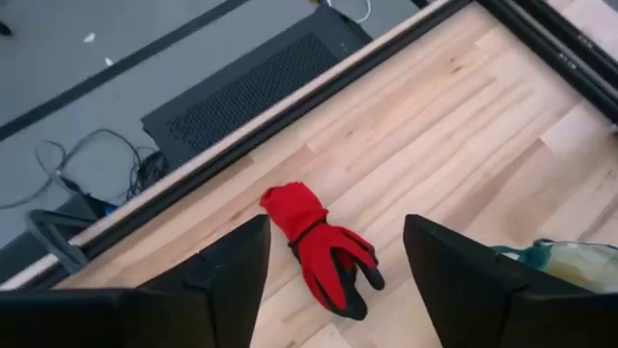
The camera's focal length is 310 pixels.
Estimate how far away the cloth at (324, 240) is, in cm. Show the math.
Actual span: about 17.8 cm
Edges: (291, 182), (366, 312)
Span in the image = sqrt((366 - 291)^2 + (312 - 182)^2) = 150 px
Distance from the camera = focal length * actual span / span in the image = 310 * 17.8 / 150 = 36.8 cm
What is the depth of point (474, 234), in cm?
43.9
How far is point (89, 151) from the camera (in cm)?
132.2
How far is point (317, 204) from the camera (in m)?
0.403
